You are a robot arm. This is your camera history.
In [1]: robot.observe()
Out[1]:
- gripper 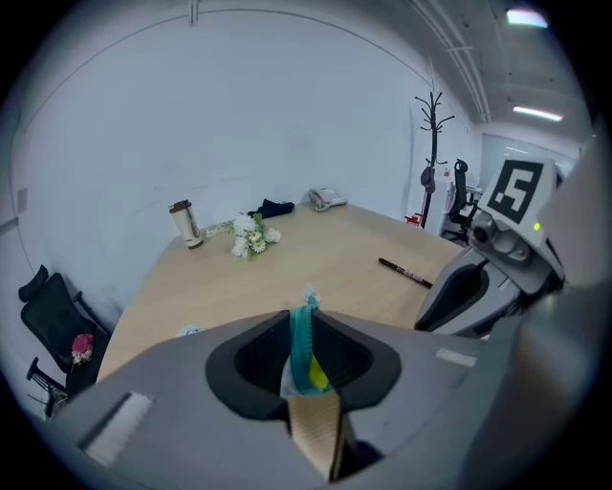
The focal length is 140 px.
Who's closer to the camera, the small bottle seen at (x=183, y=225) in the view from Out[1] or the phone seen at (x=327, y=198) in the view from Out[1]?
the small bottle
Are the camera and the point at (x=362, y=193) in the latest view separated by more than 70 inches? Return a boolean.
false
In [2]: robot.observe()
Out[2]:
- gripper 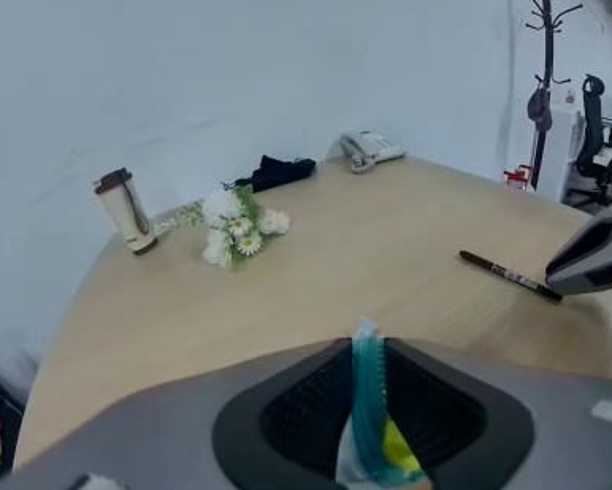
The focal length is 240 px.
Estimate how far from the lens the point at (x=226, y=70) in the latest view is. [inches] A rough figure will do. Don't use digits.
twenty-four inches
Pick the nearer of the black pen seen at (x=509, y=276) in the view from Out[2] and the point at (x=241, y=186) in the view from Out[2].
the black pen seen at (x=509, y=276) in the view from Out[2]
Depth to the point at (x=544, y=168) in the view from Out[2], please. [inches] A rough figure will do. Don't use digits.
forty-six inches
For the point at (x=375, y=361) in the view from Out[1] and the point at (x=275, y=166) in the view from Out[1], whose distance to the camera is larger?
the point at (x=275, y=166) in the view from Out[1]
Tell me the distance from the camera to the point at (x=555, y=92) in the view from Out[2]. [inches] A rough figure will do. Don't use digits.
thirty-six inches
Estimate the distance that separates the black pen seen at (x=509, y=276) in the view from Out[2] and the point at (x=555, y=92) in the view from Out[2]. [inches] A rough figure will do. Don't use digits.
eighty inches
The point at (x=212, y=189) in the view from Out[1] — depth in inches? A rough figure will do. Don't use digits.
twenty-six inches
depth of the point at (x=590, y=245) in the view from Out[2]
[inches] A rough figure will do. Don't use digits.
five inches
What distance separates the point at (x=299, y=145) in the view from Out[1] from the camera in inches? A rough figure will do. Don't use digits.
twenty-nine inches
